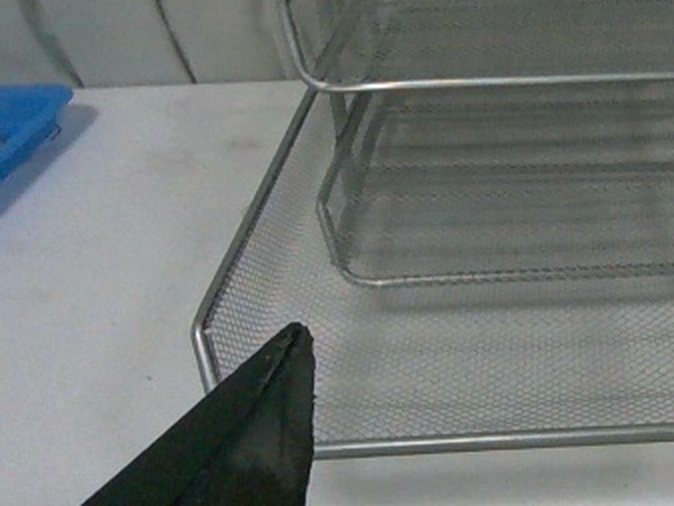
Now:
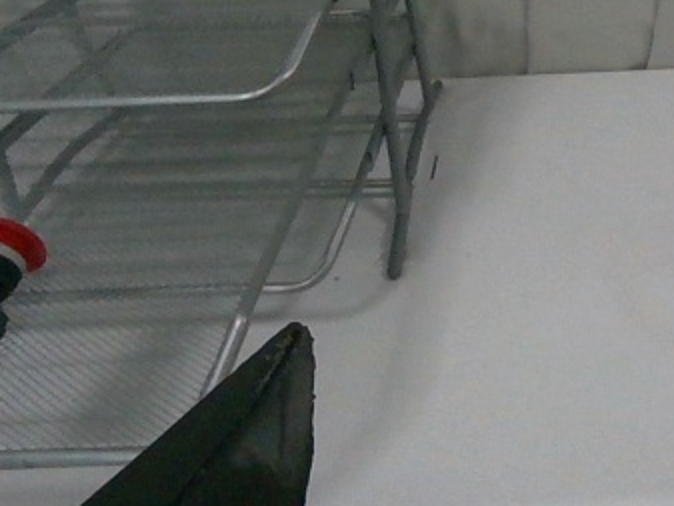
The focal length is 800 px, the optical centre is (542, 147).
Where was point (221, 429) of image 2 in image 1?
on the gripper
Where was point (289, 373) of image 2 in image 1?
on the gripper
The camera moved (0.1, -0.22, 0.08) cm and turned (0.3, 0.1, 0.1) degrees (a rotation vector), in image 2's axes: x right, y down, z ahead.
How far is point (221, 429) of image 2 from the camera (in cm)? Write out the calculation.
Same point in image 1: it moves with the camera, so can't triangulate
Estimated depth ≈ 7.9 cm
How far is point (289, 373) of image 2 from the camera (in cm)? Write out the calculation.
Same point in image 1: it moves with the camera, so can't triangulate
Estimated depth ≈ 9.1 cm
